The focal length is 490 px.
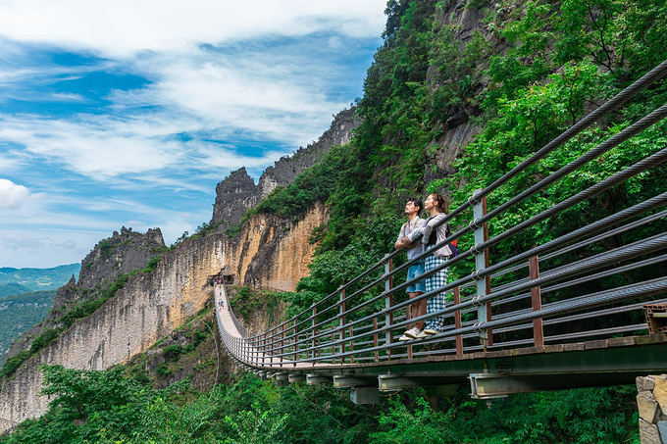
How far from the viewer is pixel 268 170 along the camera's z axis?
56062 mm

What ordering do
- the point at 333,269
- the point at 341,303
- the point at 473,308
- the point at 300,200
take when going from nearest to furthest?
the point at 473,308 < the point at 341,303 < the point at 333,269 < the point at 300,200

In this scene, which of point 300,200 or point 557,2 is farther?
point 300,200

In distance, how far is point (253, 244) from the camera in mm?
32250

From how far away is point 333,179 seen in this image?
30438 mm

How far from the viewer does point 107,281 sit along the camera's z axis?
4919cm

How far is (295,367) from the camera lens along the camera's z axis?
6.57m

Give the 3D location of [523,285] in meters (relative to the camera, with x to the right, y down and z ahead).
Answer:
(0.79, 0.26, 2.04)

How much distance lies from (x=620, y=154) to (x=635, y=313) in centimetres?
194

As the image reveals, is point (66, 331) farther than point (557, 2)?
Yes

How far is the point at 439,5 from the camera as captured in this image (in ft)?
60.1

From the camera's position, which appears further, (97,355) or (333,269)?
(97,355)

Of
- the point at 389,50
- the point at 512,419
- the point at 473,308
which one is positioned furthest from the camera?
the point at 389,50

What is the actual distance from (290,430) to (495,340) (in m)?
4.26

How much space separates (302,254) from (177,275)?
9.42 metres

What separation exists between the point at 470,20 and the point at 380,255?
9.35 metres

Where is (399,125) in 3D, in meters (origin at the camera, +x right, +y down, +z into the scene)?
(2.26, -3.28, 16.83)

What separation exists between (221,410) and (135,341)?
22.0 meters

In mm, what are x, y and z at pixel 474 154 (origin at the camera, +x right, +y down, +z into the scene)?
(2201, -1058, 7711)

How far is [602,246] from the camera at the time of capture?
20.2ft

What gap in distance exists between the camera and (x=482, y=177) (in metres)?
7.47

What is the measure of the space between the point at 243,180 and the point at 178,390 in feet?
144

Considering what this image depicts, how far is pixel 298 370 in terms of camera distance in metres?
6.21
